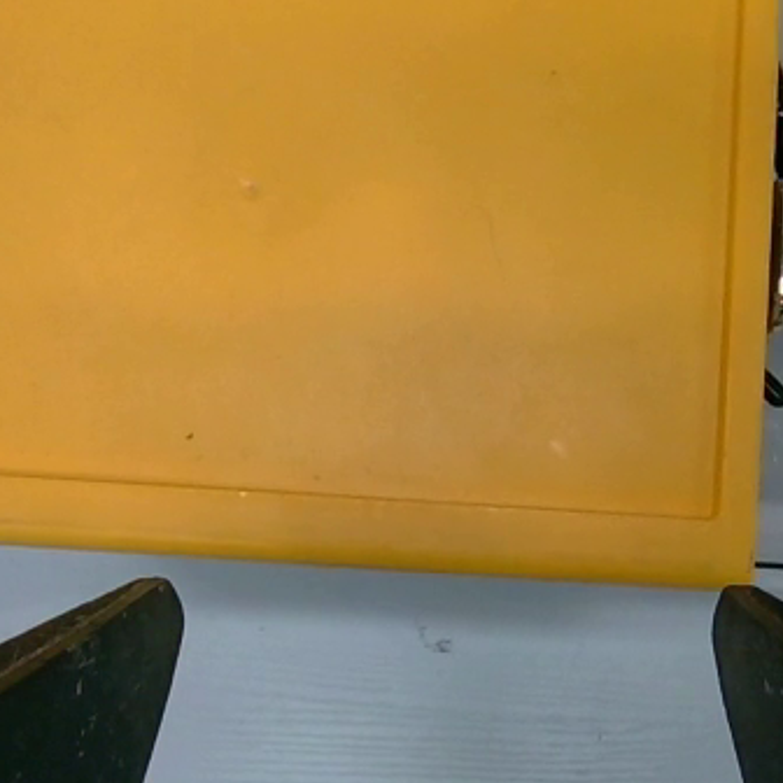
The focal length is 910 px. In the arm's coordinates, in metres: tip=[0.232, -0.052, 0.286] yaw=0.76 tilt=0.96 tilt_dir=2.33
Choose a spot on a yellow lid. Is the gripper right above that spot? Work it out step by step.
Yellow lid: pixel (311, 241)
Where the gripper would land: (455, 590)
Gap right in the image ~ -0.032 m
Gap up in the image ~ 0.075 m
Image right, in the arm's axes = (cos(yaw), sin(yaw)) = (cos(0.76), sin(0.76)) = (0.725, 0.689)
Image up, in the arm's axes = (-sin(yaw), cos(yaw)) = (-0.689, 0.725)
Move = gap right * image right + gap up * image up = -0.032 * (0.725, 0.689) + 0.075 * (-0.689, 0.725) = (-0.075, 0.032) m
New position = tip + move = (0.232, -0.052) + (-0.075, 0.032) = (0.157, -0.020) m
Distance to move = sqrt((-0.075)**2 + 0.032**2) = 0.082 m
Lined up (within 0.02 m)? 0.082 >= 0.02, so no
